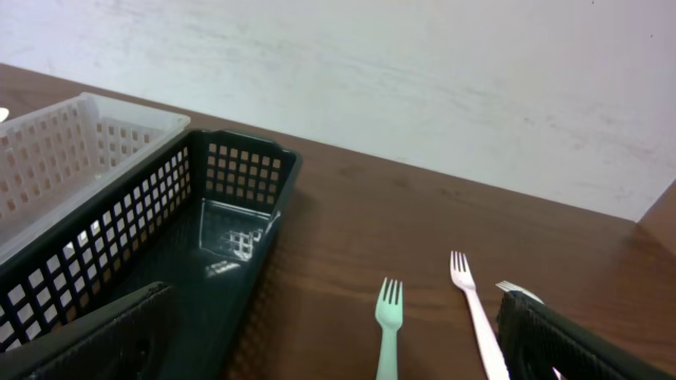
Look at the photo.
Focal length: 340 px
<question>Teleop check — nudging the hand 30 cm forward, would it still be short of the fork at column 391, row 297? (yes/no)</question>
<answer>No</answer>
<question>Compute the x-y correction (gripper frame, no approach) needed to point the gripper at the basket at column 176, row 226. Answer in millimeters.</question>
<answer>164 mm left, then 110 mm down</answer>
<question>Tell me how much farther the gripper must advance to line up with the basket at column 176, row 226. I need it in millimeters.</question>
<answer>Around 231 mm</answer>
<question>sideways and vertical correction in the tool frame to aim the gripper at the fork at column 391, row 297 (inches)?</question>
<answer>2 in right, then 6 in down</answer>
